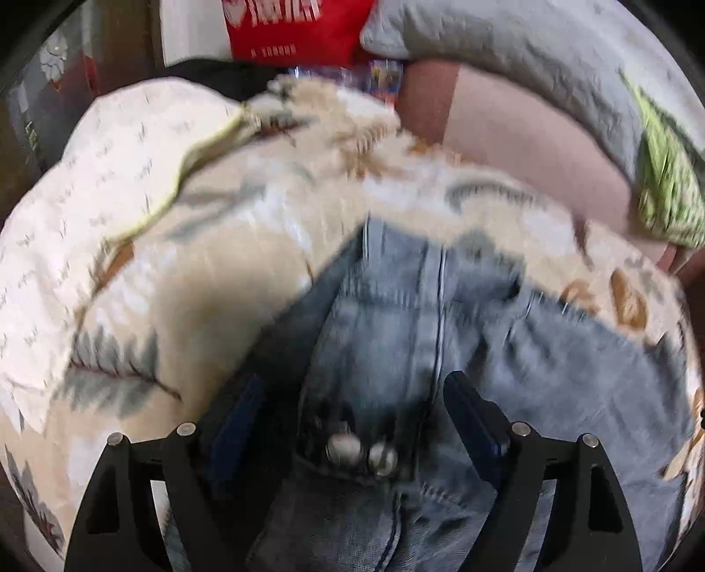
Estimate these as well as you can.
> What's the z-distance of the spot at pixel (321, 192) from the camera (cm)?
roughly 23 centimetres
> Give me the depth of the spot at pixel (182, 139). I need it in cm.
roughly 21 centimetres
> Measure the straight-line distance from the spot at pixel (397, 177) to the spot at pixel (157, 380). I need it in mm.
roughly 303 millimetres
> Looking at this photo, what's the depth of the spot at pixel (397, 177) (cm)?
roughly 29 centimetres
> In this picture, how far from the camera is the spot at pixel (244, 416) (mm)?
roughly 84 millimetres
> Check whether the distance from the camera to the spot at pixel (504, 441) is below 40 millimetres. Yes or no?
no
